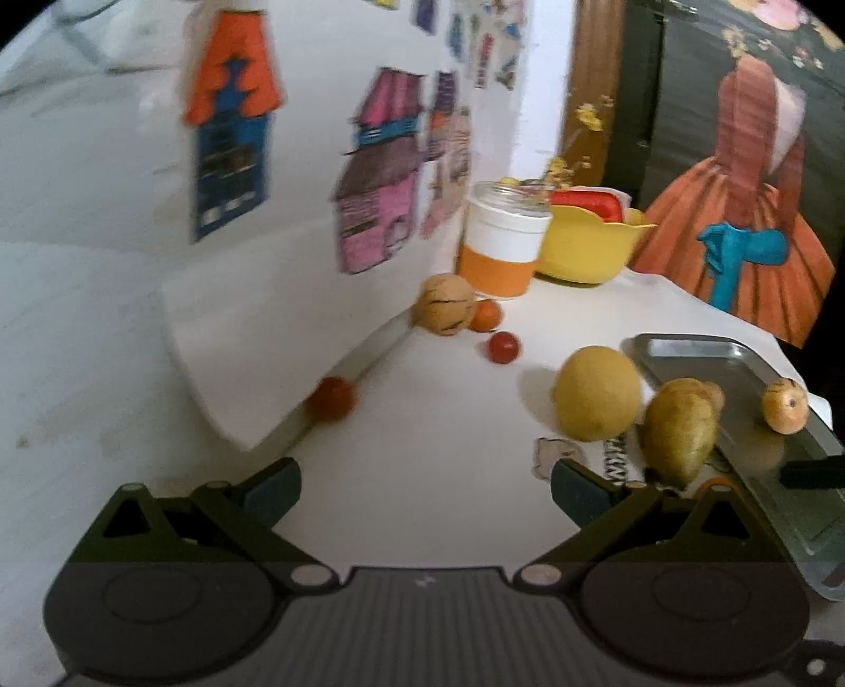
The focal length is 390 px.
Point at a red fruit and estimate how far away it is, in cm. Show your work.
Position in the image: (503, 346)
Endpoints: (487, 349), (520, 346)
Size in the image = √((520 - 487)² + (349 - 346)²) = 33 px
Real size ≈ 2.5 cm
Distance = focal length · real size / size in the image = 390 · 2.5 / 33 = 29.5 cm
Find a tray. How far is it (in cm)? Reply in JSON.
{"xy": [749, 442], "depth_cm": 24.0}
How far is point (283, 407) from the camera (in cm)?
15.3
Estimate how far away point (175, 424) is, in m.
0.12
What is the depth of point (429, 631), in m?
0.04
